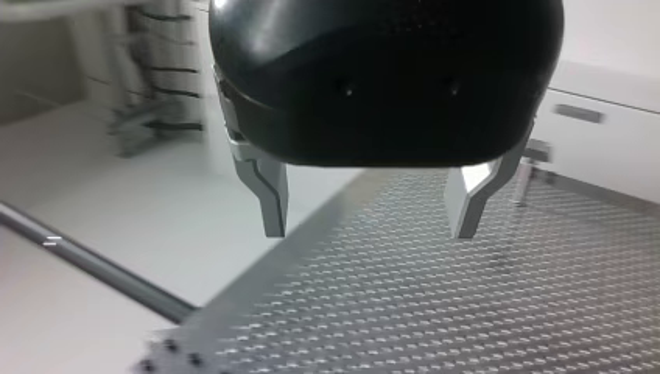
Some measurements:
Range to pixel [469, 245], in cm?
Approx. 65.7 cm.
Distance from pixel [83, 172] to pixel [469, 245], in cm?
Approx. 200.2 cm.
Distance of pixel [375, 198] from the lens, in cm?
Approx. 74.0 cm.
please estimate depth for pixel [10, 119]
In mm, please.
Approx. 2361 mm.
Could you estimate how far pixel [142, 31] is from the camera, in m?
Approx. 2.192 m.
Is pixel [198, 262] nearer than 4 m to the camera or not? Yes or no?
Yes.
